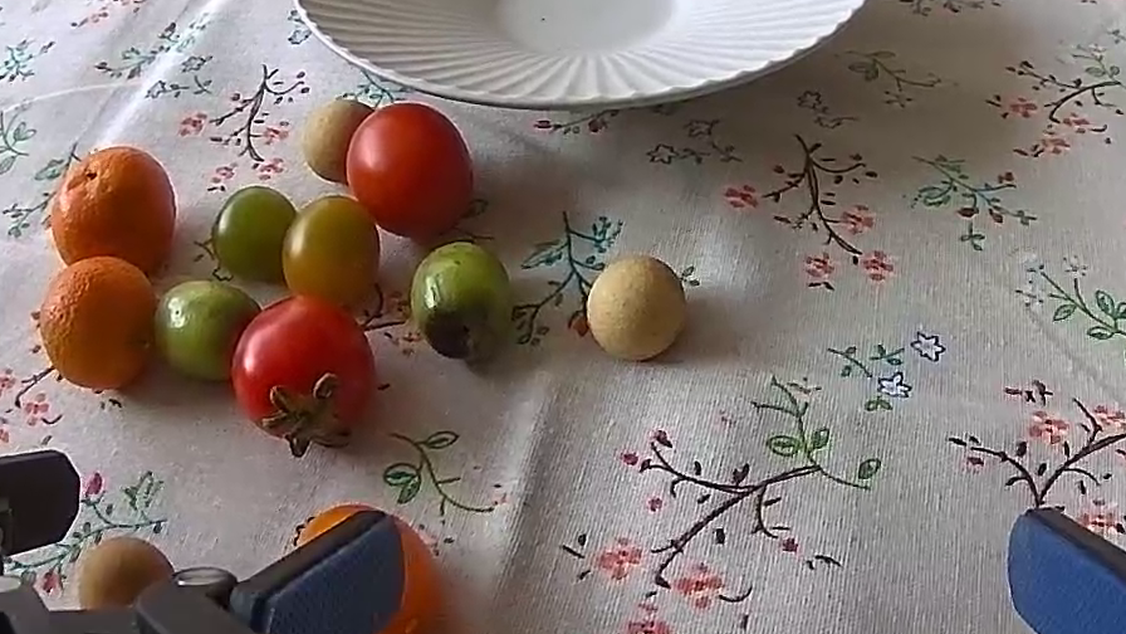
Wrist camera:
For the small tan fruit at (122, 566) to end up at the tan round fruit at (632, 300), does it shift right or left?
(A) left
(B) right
B
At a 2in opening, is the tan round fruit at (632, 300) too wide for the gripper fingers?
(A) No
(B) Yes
A
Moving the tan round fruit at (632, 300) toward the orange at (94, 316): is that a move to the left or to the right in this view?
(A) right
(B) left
B
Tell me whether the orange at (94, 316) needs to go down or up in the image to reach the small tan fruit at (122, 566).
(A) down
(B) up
A
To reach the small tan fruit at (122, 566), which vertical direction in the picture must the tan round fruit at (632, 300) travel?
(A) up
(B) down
B
